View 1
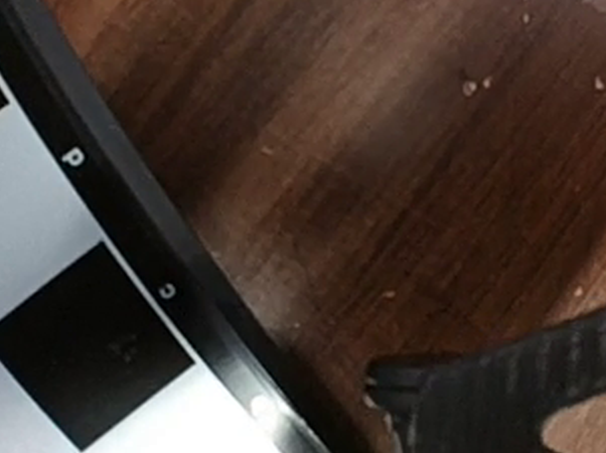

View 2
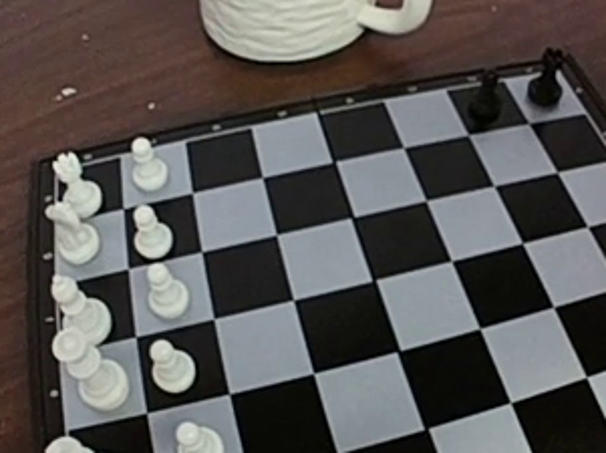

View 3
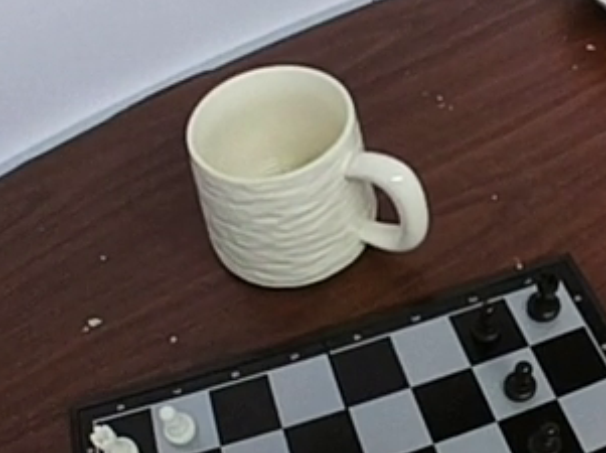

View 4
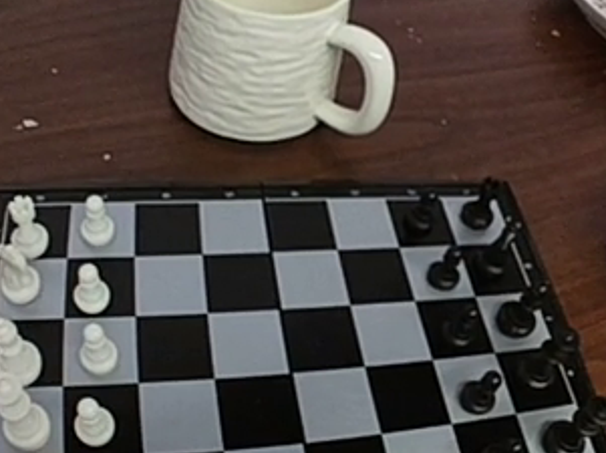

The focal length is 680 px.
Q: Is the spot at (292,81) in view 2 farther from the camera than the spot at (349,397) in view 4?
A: Yes
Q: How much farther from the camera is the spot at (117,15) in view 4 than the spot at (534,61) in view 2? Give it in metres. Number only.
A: 0.111
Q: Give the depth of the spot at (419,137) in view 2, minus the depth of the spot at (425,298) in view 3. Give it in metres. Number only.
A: -0.062
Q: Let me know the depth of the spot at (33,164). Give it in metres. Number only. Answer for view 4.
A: 0.352
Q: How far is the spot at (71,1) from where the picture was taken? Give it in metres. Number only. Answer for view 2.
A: 0.420
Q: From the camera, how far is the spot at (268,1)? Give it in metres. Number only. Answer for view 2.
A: 0.328
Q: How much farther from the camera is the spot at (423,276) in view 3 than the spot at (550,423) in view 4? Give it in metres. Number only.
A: 0.097
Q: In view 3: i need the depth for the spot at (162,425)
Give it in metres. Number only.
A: 0.326
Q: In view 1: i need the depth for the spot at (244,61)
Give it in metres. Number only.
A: 0.149
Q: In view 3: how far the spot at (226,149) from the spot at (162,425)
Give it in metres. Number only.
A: 0.158
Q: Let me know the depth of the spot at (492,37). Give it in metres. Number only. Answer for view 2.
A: 0.371
